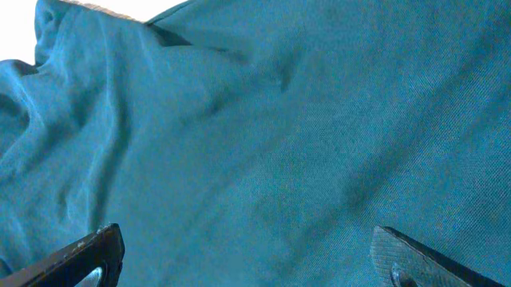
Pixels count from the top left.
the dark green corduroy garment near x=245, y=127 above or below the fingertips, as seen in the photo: Above.
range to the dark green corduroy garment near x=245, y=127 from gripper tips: 4 in.
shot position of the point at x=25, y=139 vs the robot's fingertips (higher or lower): Higher.
